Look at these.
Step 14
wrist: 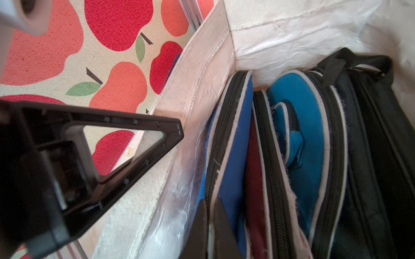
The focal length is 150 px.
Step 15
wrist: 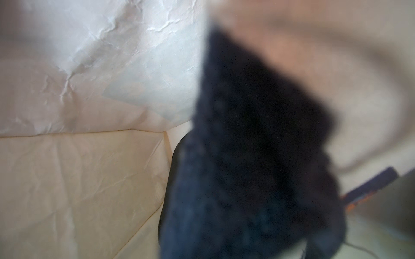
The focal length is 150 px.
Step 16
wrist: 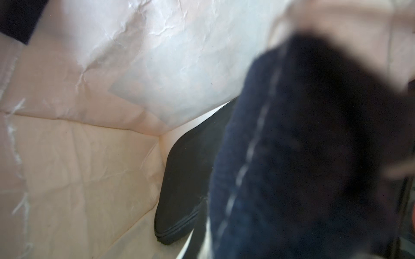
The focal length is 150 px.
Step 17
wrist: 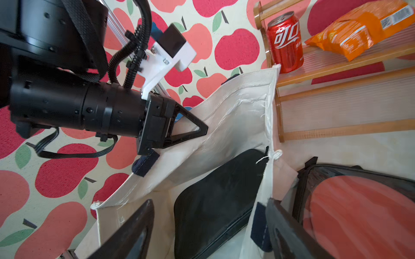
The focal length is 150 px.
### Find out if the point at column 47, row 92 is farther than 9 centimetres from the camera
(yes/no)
yes

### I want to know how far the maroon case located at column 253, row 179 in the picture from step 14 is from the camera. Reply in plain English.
Somewhere near 11.8 centimetres.

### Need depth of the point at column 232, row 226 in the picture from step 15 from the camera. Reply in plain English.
10.1 centimetres, roughly.

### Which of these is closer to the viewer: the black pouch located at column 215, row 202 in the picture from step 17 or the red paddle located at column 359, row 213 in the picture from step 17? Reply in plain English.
The red paddle is the nearer one.

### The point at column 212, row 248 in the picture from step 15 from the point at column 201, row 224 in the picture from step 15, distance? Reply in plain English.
roughly 1.2 centimetres

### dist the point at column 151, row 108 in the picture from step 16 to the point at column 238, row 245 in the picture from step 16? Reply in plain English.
roughly 22.3 centimetres

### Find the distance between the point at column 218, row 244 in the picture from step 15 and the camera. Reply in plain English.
6.2 centimetres from the camera.

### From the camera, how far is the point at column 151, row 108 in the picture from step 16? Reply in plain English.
Approximately 25.2 centimetres.

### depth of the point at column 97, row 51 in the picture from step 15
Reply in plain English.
Around 9.8 centimetres.

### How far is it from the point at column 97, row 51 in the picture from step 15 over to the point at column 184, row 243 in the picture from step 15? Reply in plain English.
Approximately 13.4 centimetres.

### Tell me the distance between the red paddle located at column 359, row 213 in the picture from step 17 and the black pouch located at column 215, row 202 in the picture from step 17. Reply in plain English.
Roughly 25.0 centimetres.

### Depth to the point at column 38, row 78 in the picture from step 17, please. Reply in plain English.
Looks like 12.8 centimetres.

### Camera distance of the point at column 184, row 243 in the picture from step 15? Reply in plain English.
The depth is 9.7 centimetres.

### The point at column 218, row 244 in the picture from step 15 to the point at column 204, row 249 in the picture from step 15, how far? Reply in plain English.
~0.6 centimetres

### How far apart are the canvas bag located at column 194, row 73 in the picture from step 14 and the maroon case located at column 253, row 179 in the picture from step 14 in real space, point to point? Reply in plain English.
~10.0 centimetres

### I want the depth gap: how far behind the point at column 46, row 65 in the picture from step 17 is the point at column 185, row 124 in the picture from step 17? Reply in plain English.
Looks like 7.9 centimetres.

